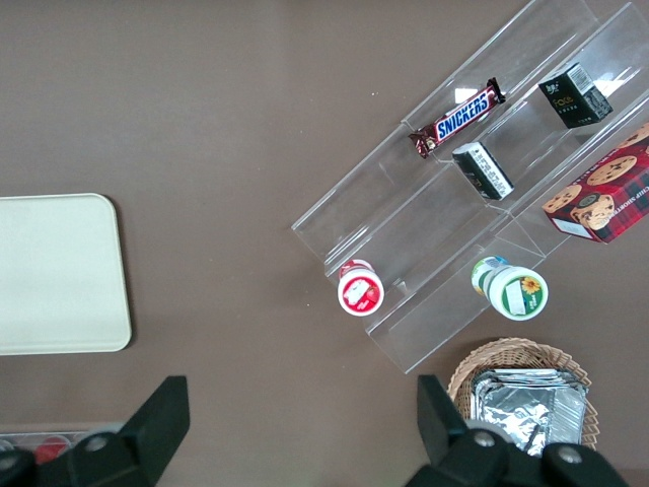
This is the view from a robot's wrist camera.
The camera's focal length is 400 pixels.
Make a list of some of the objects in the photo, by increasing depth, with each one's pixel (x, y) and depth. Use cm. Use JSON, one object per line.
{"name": "small black box", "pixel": [480, 167], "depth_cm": 43.1}
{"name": "white red cup", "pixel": [360, 290], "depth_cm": 43.8}
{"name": "chocolate candy bar", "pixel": [426, 139], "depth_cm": 51.2}
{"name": "clear plastic tray", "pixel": [411, 181], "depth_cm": 60.9}
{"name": "clear plastic tray", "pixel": [424, 240], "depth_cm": 62.7}
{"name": "round wicker basket", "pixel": [506, 352], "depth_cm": 63.3}

